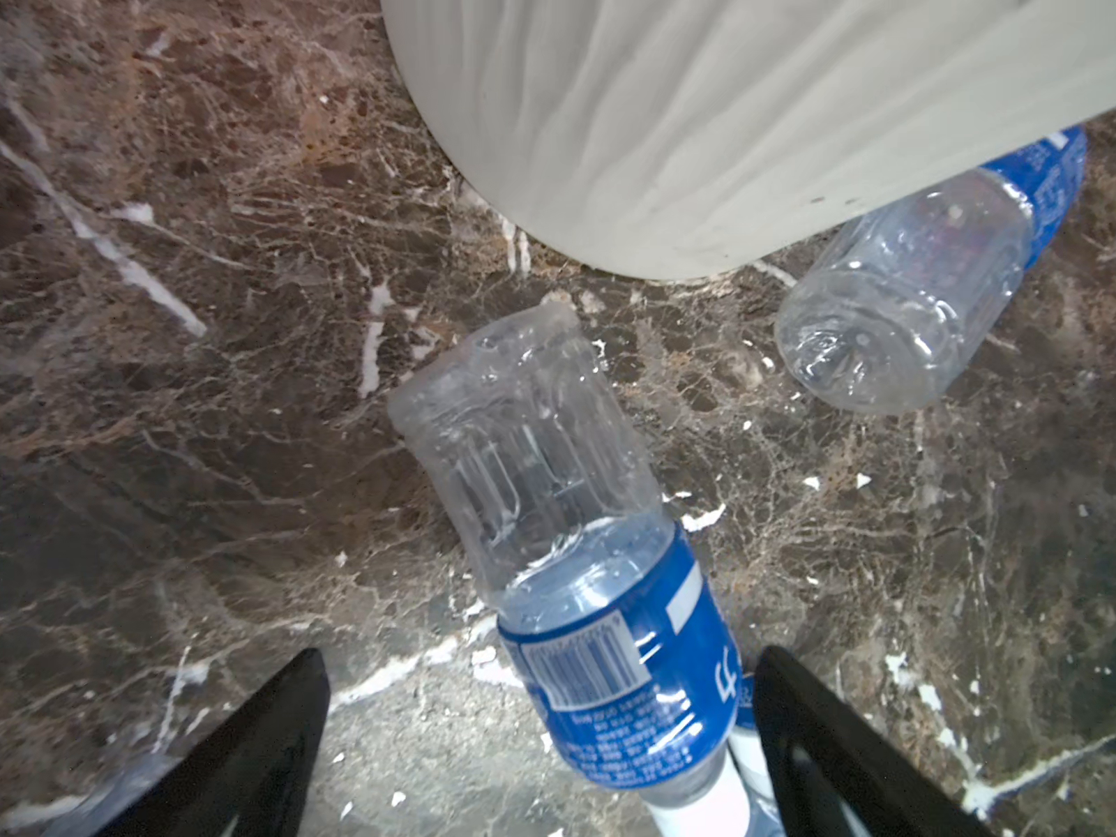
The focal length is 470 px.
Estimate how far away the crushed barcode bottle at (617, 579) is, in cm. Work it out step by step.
Physical size ≈ 5.8 cm
Edges: (501, 637), (687, 545)
Apparent size = √((687 − 501)² + (637 − 545)²) = 208 px
Distance from the camera = focal length × physical size ÷ apparent size = 470 × 5.8 ÷ 208 = 13.1 cm
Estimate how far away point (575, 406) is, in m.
0.12
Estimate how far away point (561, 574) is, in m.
0.12
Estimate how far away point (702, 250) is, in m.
0.16
